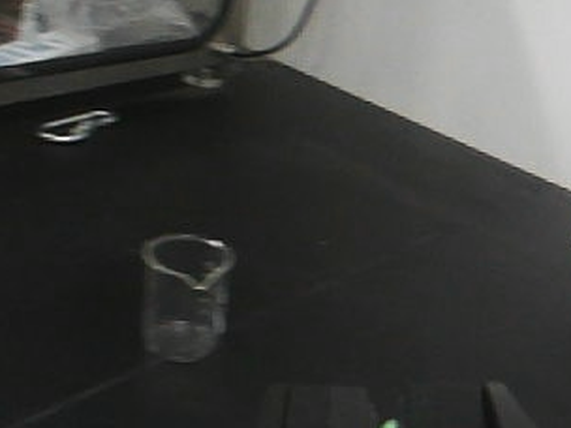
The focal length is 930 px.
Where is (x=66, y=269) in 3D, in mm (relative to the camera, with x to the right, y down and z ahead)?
(-168, 43, 746)

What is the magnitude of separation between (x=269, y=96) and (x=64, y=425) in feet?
2.108

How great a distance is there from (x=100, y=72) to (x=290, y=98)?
0.251 meters

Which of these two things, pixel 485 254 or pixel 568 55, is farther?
pixel 568 55

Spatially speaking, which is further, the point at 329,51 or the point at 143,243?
the point at 329,51

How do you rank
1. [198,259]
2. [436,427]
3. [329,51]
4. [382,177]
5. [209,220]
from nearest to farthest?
[436,427] < [198,259] < [209,220] < [382,177] < [329,51]

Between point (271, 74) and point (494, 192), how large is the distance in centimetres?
38.5

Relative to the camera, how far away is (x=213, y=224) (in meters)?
0.843

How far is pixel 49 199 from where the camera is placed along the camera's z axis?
842 millimetres

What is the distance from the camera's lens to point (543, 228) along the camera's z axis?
3.015ft

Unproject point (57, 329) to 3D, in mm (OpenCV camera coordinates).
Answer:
(-158, 81, 675)

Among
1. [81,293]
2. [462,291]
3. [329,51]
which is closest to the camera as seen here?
[81,293]

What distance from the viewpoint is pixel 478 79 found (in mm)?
1072

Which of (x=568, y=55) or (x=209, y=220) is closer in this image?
(x=209, y=220)

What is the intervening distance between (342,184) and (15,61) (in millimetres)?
344

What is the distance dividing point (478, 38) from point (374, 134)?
6.44 inches

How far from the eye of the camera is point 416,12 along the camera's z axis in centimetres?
110.9

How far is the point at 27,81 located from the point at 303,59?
42.3 cm

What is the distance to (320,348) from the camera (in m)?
0.690

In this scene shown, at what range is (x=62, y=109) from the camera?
3.294 ft

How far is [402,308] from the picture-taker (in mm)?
752

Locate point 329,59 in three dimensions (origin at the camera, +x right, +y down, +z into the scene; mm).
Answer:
(58, -204, 1221)

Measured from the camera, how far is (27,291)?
711 mm
